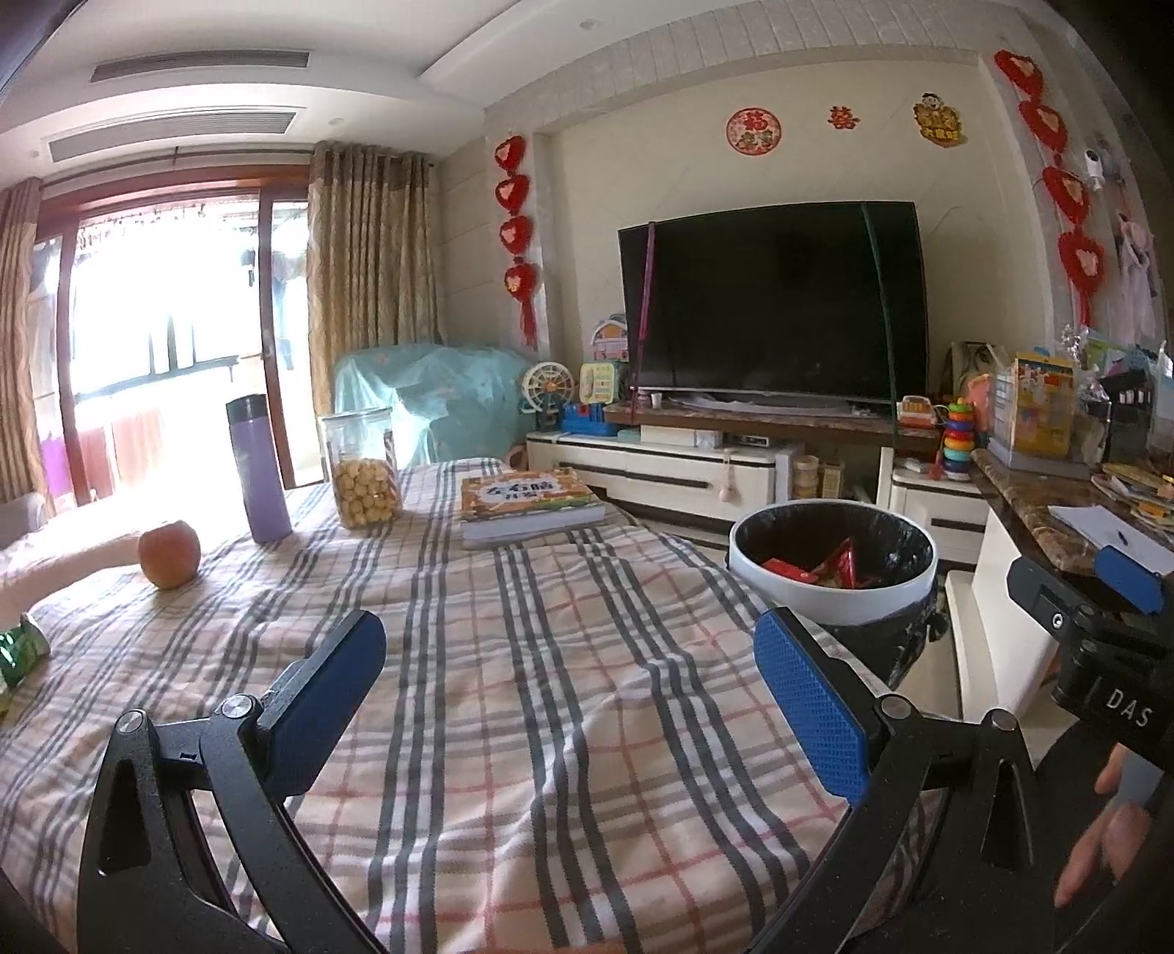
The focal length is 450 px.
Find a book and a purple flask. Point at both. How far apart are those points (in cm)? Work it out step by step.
Book: pixel (503, 508), depth ≈ 51.2 cm
Purple flask: pixel (250, 432), depth ≈ 48.4 cm
Gap across the image ≈ 35.1 cm
Depth gap = 51.2 - 48.4 = 2.8 cm
Total distance = √(gap across the image² + depth gap²) = √(35.1² + 2.8²) = 35.2 cm
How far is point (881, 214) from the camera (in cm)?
101.8
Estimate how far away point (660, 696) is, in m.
0.23
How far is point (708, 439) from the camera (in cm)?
158.7
